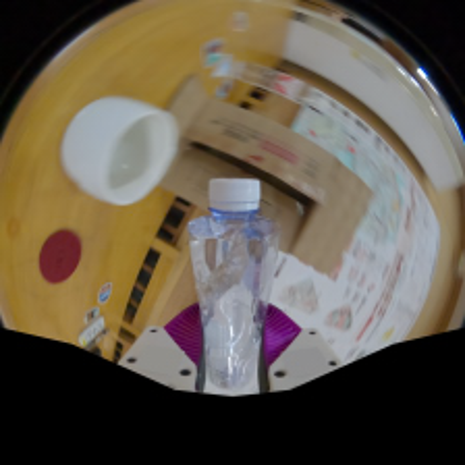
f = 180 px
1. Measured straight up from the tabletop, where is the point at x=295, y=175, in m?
0.233 m
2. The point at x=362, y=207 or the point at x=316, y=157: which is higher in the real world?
the point at x=362, y=207
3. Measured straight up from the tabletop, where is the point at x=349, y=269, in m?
0.580 m
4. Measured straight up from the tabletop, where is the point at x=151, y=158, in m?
0.086 m
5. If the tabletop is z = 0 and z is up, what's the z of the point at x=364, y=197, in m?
0.389 m
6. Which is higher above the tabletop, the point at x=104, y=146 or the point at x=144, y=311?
the point at x=104, y=146
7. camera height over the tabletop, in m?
0.195 m
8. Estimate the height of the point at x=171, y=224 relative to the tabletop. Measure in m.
0.000 m
